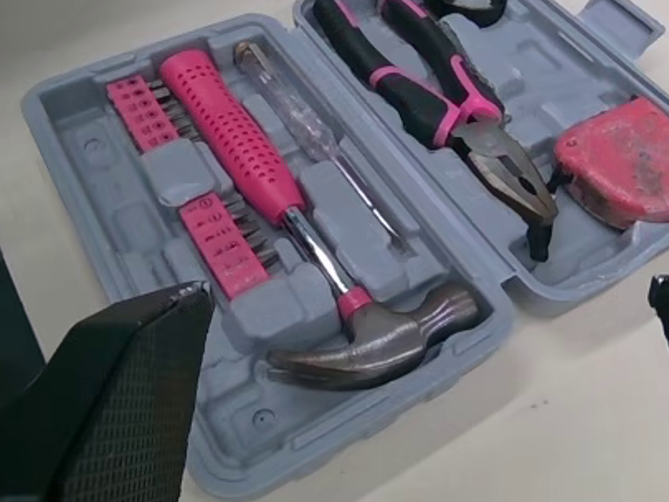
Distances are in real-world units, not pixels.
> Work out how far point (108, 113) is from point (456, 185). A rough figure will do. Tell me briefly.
Around 0.16 m.
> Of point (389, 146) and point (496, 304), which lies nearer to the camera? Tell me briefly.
Should be point (496, 304).
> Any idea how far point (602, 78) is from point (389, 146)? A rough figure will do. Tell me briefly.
Approximately 0.11 m.
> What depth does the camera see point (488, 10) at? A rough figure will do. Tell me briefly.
Its depth is about 0.33 m.
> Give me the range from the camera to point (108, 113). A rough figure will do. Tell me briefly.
I'd estimate 0.30 m.
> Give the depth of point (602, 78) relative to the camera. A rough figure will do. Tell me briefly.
The depth is 0.30 m.
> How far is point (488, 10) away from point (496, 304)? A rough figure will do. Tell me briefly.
Around 0.17 m, point to point.
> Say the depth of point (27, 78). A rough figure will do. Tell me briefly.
That's 0.32 m.
